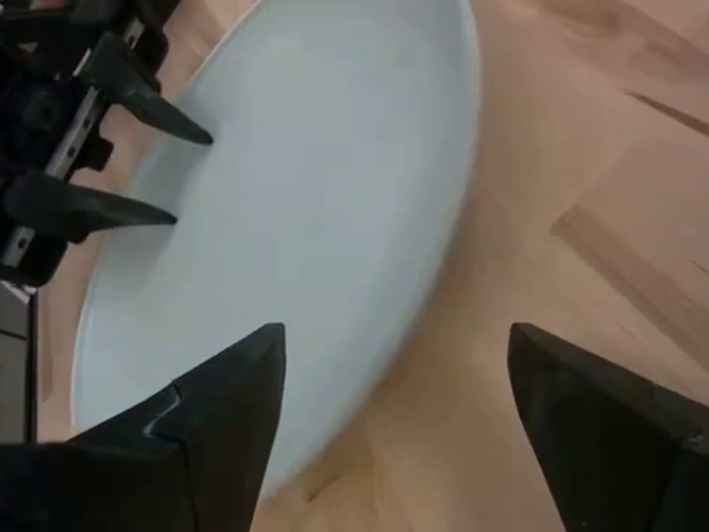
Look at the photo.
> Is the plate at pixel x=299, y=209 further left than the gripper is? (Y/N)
Y.
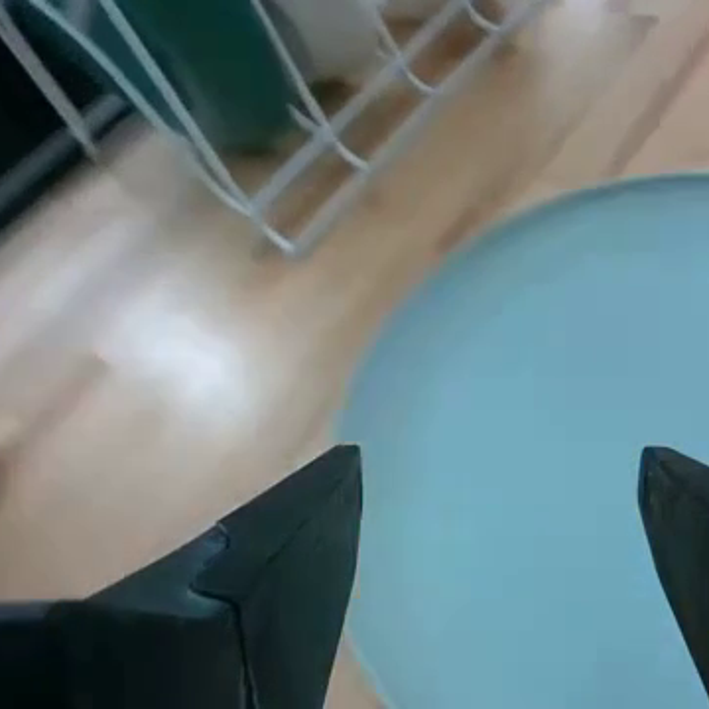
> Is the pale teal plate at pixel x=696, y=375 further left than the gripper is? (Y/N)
N.
